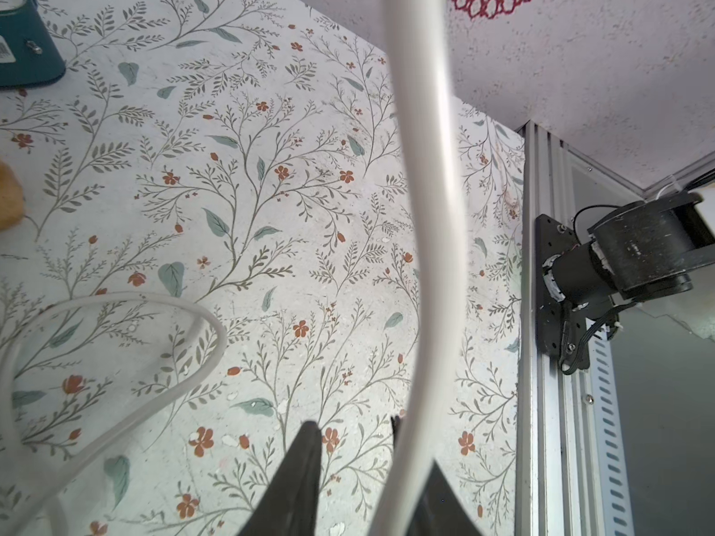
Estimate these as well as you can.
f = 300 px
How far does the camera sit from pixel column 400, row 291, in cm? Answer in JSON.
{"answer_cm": 31.6}
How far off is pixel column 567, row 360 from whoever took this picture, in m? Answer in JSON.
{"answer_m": 0.344}
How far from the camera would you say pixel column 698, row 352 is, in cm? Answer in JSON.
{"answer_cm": 44.0}
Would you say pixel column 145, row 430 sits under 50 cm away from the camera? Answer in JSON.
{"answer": true}
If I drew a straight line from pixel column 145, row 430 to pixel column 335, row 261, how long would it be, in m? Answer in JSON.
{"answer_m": 0.190}
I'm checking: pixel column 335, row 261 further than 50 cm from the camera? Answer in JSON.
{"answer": false}
